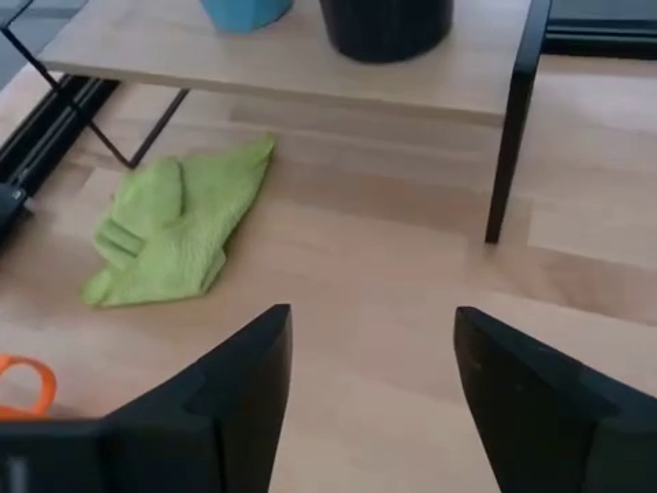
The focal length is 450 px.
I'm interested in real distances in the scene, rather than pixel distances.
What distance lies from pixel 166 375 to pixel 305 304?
0.436 ft

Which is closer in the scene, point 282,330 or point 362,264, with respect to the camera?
point 282,330

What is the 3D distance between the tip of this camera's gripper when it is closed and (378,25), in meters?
0.224

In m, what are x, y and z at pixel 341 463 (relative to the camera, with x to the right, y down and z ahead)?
(0.009, 0.156, 0.318)

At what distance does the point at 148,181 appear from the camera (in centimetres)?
47.2

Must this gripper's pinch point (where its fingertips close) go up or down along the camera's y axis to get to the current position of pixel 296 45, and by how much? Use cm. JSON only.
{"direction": "up", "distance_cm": 16.6}

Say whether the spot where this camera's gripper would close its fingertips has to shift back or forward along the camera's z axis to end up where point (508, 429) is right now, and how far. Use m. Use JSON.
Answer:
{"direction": "back", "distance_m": 0.029}

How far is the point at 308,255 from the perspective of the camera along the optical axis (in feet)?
1.347

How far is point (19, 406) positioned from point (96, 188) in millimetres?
238

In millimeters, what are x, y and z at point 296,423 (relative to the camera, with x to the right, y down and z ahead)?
(-24, 135, 338)

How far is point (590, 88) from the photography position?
0.438 metres

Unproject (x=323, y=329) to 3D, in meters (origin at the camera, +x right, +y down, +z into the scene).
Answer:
(-0.004, 0.069, 0.372)

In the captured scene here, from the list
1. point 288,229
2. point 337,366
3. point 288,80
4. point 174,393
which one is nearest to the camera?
point 174,393

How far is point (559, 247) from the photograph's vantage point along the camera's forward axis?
0.364 meters

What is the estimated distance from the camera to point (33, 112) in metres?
0.573

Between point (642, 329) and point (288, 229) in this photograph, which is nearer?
point (642, 329)

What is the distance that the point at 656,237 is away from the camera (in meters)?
0.350

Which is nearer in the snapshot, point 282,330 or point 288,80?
point 282,330

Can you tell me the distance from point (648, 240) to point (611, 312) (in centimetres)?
7.4

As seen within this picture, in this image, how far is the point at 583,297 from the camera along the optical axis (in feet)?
1.113

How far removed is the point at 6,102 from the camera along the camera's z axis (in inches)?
25.36

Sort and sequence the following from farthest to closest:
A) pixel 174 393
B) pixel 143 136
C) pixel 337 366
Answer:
pixel 143 136
pixel 337 366
pixel 174 393

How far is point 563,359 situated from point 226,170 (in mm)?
438

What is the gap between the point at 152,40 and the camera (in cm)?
38.2

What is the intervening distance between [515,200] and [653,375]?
171 mm

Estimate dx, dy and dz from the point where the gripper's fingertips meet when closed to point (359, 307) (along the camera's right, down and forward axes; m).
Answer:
(0.013, 0.033, 0.266)

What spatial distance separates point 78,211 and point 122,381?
0.708 ft
